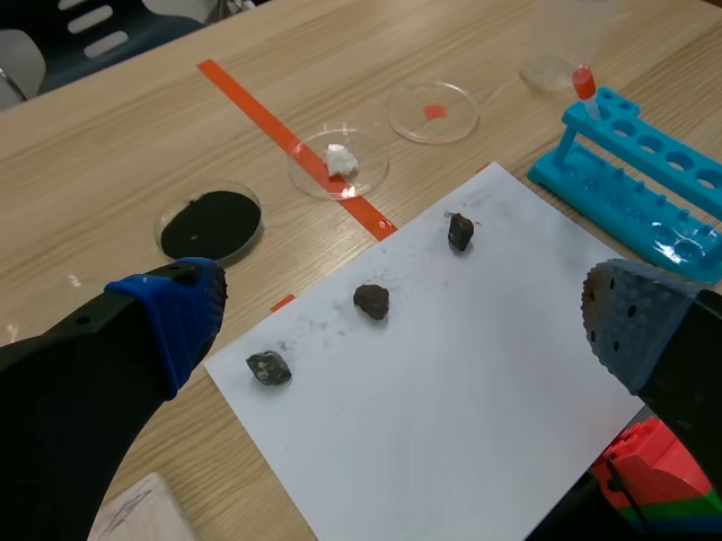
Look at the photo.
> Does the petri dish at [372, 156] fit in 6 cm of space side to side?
No
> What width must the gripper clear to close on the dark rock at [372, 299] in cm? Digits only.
2.6
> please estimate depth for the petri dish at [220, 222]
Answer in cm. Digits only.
36.8
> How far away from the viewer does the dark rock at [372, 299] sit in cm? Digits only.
31.2
